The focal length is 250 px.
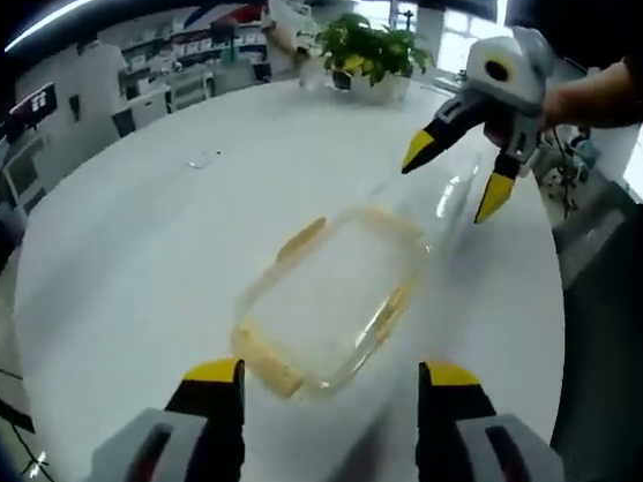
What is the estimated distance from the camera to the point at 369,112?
610 millimetres

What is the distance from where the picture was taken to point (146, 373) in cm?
14.0

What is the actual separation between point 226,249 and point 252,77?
2.768 metres

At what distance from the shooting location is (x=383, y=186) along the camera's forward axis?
0.324m

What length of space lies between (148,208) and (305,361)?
308 mm

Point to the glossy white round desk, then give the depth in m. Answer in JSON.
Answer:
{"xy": [141, 230], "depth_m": 0.259}

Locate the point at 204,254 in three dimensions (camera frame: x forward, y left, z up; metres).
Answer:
(0.232, 0.121, -0.013)

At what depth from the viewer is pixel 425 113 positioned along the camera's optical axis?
26.71 inches

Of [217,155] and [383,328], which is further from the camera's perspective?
[217,155]

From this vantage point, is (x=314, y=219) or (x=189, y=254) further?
(x=314, y=219)

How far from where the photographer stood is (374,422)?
12.8cm

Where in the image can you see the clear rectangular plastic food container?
(335, 298)

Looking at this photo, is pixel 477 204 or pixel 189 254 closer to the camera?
pixel 189 254

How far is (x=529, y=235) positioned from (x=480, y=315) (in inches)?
7.82

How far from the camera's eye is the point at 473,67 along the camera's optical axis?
0.503 ft

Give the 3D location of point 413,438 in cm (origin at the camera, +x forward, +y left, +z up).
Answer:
(11.7, -6.1, -13.5)

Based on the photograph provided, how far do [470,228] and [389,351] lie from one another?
19.8 cm

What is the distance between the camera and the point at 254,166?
359 millimetres

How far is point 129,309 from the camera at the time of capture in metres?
0.180
